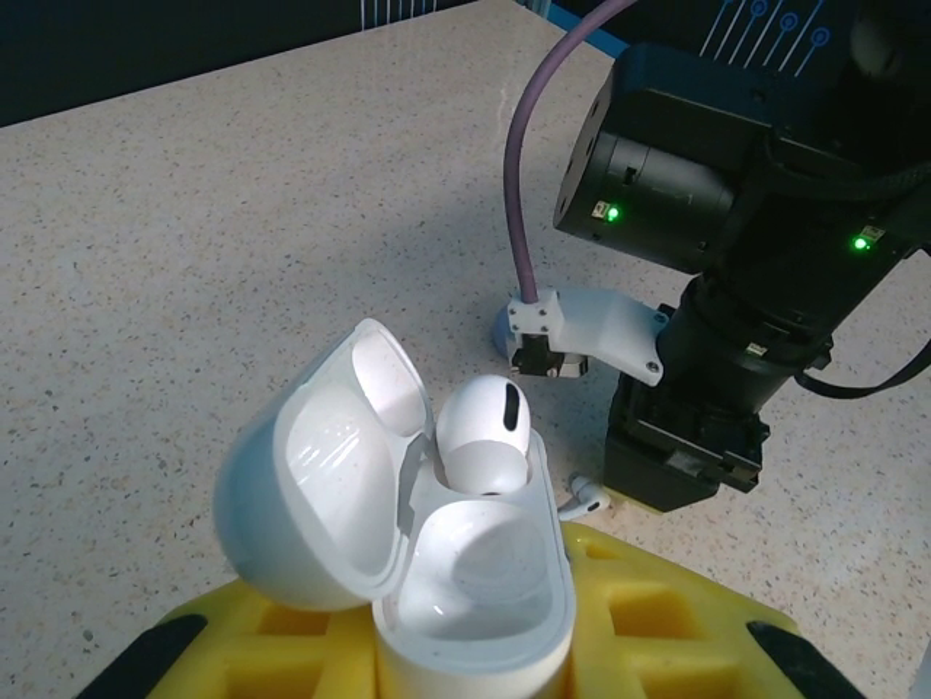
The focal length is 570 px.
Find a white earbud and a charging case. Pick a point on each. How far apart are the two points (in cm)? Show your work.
White earbud: at (483, 425), depth ≈ 8.3 cm
Charging case: at (338, 516), depth ≈ 5.9 cm
Difference across the image ≈ 1.7 cm
Depth difference = 8.3 − 5.9 = 2.4 cm
Total distance = √(difference across the image² + depth difference²) = √(1.7² + 2.4²) = 2.9 cm
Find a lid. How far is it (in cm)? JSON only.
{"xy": [306, 501], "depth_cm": 5.5}
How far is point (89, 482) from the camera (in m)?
0.297
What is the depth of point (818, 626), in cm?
30.6
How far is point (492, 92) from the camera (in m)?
0.594
